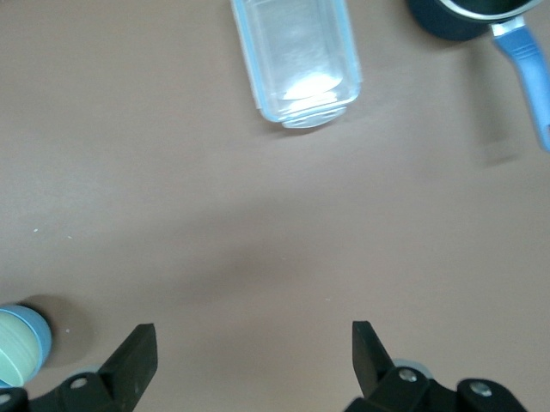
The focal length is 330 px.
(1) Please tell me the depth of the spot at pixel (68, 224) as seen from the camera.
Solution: 55.8 cm.
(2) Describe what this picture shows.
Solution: A plain beige-grey surface is seen from above with a clear plastic container, part of a dark pot with a blue handle, a blue and pale green cup-like item, and black gripper fingers at the bottom edge.
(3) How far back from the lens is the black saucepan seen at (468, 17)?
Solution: 39.1 cm.
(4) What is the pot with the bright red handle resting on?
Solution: The pot's handle is blue, not red, and it appears to be on a plain beige-grey surface.
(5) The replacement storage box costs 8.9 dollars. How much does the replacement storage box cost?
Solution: 8.9 dollars
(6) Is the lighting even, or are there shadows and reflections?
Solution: There are soft shadows on the surface and a bright reflection on the clear container.
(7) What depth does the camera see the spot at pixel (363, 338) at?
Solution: 12.9 cm.
